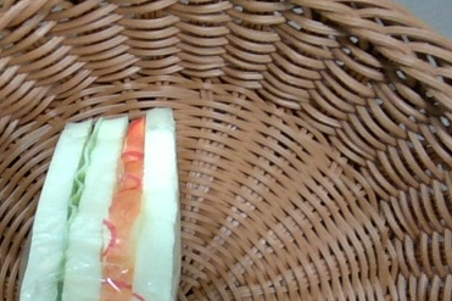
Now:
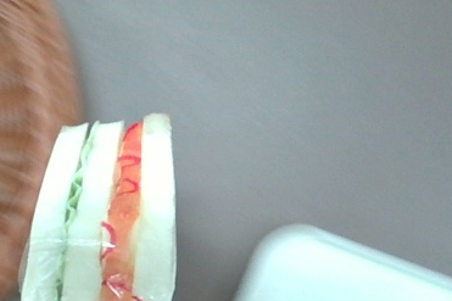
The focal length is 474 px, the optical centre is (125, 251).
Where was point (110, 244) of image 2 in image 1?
moved
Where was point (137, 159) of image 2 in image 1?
moved
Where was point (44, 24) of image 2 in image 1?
out of view
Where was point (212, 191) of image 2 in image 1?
out of view
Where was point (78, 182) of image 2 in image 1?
moved
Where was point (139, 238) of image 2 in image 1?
moved
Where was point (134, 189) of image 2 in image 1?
moved
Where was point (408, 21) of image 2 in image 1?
out of view
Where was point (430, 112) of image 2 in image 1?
out of view
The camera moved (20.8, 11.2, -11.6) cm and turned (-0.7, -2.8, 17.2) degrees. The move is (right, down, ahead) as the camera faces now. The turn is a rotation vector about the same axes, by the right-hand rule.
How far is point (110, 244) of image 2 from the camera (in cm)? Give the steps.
In image 1: it moved, so can't triangulate
Estimated depth ≈ 16.0 cm
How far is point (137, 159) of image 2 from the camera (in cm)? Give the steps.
In image 1: it moved, so can't triangulate
Estimated depth ≈ 17.9 cm
